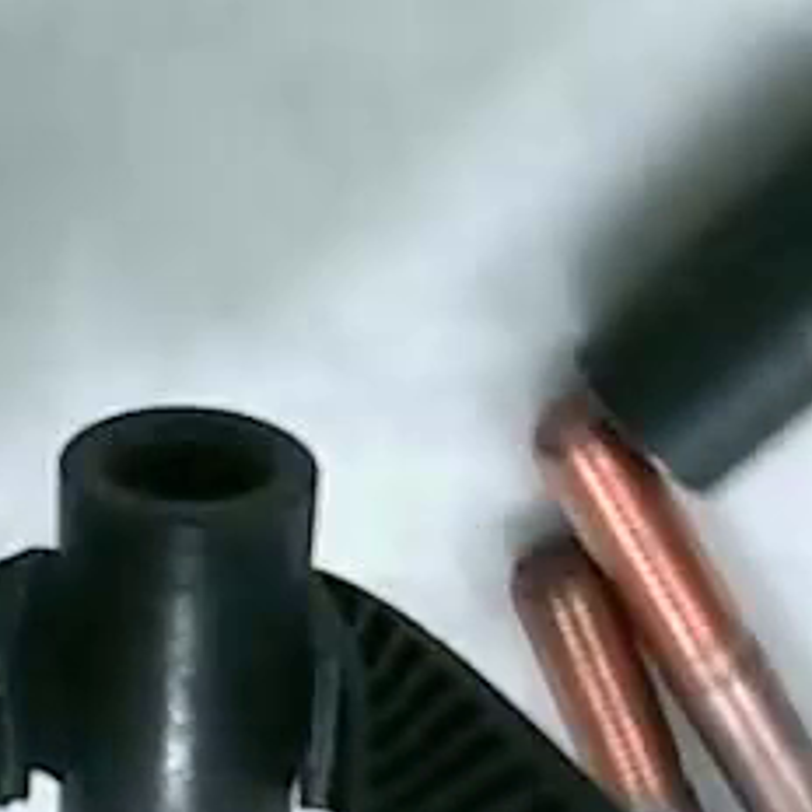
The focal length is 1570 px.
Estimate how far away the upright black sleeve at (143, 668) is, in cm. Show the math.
True span ≈ 2.4 cm
Edge pixels: (8, 668), (316, 668)
Span in pixels = 316 - 8 = 308 px
Distance from the camera = focal length * true span / span in pixels = 1570 * 2.4 / 308 = 12.2 cm
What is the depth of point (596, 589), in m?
0.147
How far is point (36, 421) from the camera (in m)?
0.148
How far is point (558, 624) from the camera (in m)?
0.148
